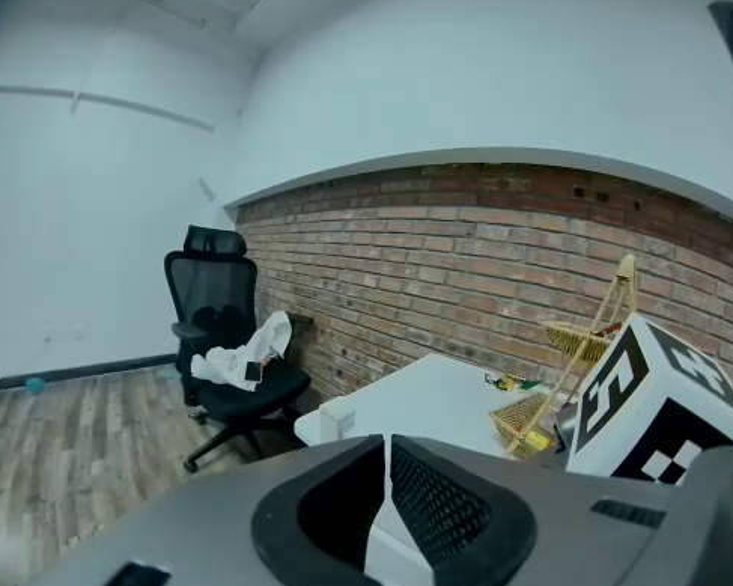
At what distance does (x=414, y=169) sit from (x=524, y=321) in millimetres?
683

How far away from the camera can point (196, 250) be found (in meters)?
1.010

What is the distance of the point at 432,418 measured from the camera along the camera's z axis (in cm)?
37.9

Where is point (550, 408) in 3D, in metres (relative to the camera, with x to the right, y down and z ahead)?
(0.315, 0.193, 0.289)

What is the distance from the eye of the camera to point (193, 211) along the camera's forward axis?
5.411ft

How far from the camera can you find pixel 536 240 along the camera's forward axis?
1.923 ft

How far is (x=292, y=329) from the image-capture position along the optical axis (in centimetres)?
112.8

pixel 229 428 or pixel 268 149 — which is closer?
pixel 229 428

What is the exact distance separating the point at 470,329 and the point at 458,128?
0.645m

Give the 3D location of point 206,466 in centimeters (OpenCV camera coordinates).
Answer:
(-79.1, 79.5, 79.3)

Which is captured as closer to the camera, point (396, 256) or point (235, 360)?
point (396, 256)

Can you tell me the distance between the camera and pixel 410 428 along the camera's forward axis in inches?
13.51

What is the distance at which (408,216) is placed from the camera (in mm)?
855

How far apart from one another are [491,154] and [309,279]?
966 millimetres

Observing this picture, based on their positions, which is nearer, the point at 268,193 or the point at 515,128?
the point at 515,128

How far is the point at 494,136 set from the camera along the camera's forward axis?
0.545m

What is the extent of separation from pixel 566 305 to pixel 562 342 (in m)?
0.425

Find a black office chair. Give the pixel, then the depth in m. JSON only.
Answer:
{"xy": [225, 339], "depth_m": 1.076}
